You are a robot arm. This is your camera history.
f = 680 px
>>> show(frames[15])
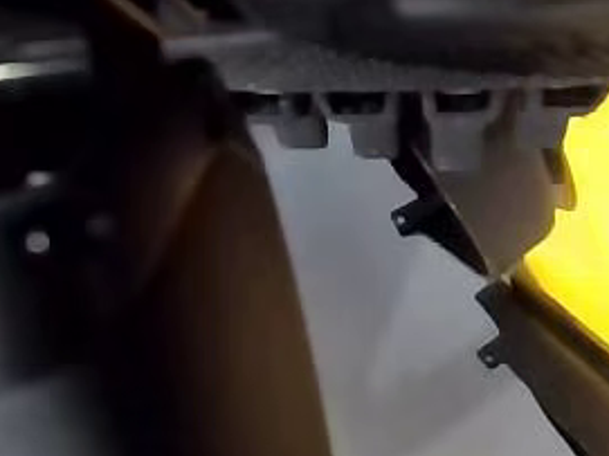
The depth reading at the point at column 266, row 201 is 78 mm.
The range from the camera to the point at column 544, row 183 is 243 mm.
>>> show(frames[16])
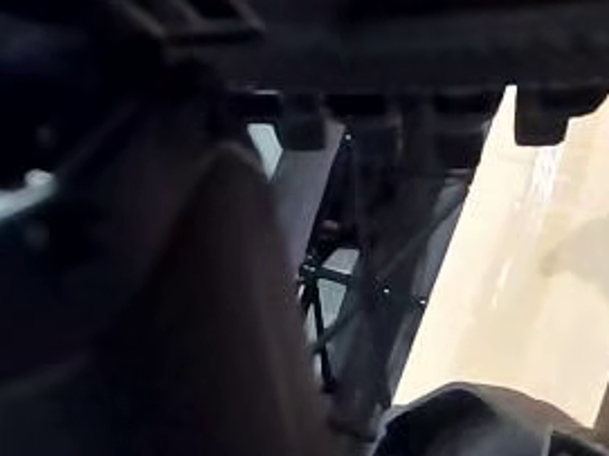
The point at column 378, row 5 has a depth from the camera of 61 mm.
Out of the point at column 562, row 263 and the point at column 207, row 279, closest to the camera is the point at column 207, row 279.
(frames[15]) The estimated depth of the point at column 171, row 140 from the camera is 61 mm.
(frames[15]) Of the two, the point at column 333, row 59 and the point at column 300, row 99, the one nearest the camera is the point at column 333, row 59.
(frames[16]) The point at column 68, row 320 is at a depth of 53 mm.
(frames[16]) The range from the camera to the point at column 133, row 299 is 55 mm.
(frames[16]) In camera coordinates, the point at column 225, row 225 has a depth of 65 mm.
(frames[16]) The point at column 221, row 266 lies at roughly 64 mm from the camera.
